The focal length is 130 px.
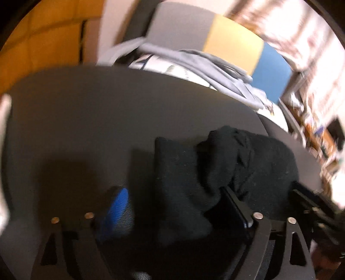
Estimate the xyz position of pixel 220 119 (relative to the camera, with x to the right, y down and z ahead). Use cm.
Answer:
(9.3, -6.1, 24.3)

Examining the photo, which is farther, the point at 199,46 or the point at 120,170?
the point at 199,46

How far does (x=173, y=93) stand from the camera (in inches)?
10.29

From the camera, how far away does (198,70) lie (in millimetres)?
562

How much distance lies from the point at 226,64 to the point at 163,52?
0.363m

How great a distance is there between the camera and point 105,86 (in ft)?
0.764

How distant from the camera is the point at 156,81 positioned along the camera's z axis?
28.3cm

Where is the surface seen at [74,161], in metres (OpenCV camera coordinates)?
(-0.117, 0.013, 0.127)

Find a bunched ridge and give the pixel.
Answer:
(226,151)

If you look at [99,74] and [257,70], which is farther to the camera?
[257,70]

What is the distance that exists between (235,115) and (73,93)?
0.359 metres

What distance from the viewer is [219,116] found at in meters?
0.249

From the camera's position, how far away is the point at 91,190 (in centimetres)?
11.6

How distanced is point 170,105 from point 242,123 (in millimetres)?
163

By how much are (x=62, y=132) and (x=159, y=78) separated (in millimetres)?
249

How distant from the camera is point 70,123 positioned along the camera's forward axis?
0.514ft

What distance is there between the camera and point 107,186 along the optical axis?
12.3 centimetres

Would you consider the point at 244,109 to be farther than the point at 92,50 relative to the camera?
No
